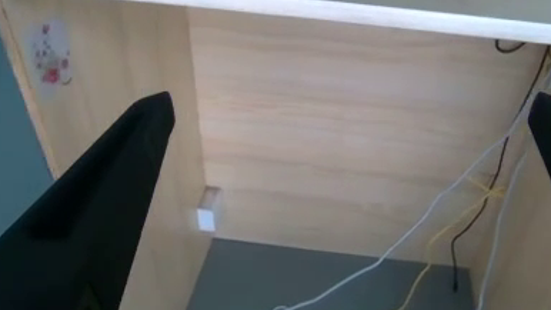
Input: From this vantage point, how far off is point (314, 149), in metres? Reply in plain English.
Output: The distance from the camera to point (314, 149) is 1.09 m.
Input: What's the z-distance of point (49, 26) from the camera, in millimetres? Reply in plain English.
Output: From the lens, point (49, 26) is about 562 mm away.
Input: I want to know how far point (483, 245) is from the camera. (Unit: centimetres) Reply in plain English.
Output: Relative to the camera, point (483, 245) sits at a depth of 114 cm.
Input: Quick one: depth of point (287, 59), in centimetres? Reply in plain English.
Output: From the viewpoint of this photo, point (287, 59) is 94 cm away.
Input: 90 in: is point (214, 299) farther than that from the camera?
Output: No.
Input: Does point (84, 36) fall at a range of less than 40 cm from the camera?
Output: No.
